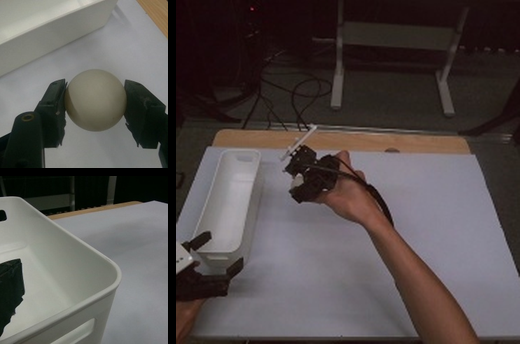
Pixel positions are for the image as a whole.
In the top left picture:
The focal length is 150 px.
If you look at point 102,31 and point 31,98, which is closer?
point 31,98

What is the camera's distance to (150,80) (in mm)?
307

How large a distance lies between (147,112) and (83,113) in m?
0.034

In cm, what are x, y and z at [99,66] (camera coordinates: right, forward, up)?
(2.9, 29.9, 3.5)

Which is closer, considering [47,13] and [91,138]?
[91,138]

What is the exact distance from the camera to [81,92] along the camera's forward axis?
0.293ft

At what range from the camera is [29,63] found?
279 mm

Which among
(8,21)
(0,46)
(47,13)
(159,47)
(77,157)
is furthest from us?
(159,47)

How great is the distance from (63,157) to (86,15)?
230 mm

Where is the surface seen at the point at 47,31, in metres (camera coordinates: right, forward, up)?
(-0.052, 0.215, 0.075)

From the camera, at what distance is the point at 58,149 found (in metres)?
0.247

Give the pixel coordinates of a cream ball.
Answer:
(94, 104)

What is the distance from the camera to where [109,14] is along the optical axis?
28.1cm

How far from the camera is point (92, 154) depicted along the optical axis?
25.3cm

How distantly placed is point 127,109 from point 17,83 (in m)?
0.225

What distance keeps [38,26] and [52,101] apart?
151mm

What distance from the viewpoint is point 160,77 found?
313mm

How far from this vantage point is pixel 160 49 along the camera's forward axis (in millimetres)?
331
